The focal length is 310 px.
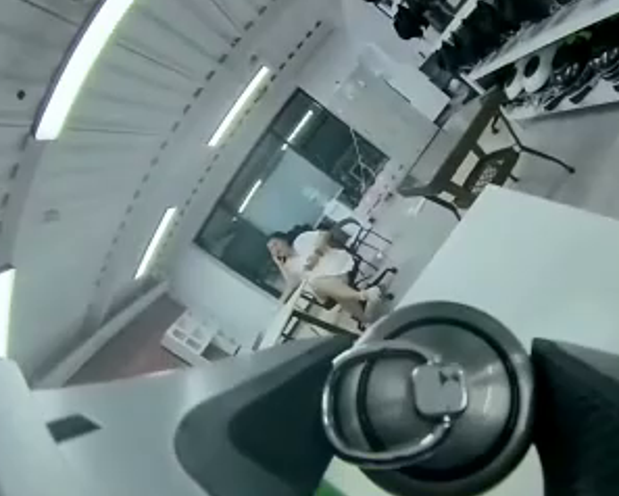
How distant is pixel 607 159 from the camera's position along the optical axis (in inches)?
38.07

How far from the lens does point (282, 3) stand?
3228 millimetres

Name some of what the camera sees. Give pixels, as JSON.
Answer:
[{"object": "ring-topped lid", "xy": [430, 403]}]

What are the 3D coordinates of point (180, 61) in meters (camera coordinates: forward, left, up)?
(2.936, 1.404, 1.733)

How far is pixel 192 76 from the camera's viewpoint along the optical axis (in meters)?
3.309

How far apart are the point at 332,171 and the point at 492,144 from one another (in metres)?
3.281

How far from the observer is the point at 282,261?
10.458ft

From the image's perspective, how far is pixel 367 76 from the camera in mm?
4737

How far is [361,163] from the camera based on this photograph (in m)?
5.255

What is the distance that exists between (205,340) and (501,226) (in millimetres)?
6098

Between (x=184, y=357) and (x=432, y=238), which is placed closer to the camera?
(x=432, y=238)

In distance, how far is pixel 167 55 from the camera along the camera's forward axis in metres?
2.711

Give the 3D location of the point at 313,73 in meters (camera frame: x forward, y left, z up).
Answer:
(4.941, 0.093, 2.874)

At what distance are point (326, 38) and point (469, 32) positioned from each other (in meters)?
4.133

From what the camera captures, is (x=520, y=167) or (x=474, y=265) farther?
(x=520, y=167)

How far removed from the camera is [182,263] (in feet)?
20.511

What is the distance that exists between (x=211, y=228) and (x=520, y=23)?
5.813 m

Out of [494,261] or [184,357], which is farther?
[184,357]
